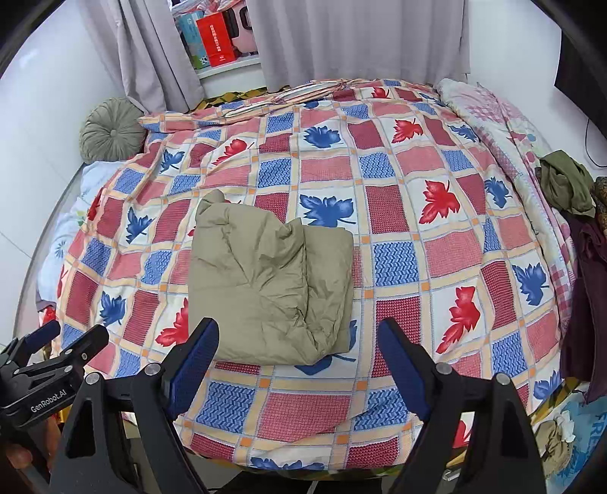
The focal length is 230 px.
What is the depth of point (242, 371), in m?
0.397
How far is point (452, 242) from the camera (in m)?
0.439
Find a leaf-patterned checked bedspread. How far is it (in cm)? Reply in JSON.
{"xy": [376, 160], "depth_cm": 59.9}
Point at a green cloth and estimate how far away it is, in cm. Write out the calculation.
Location: (277, 288)
Endpoints: (265, 364), (275, 215)
Size in pixels = sqrt((275 - 265)^2 + (364 - 215)^2) = 149 px
Physical size: about 23.3 cm
Distance from the camera = focal length * physical size / size in pixels = 230 * 23.3 / 149 = 36.0 cm
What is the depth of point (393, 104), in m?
0.690
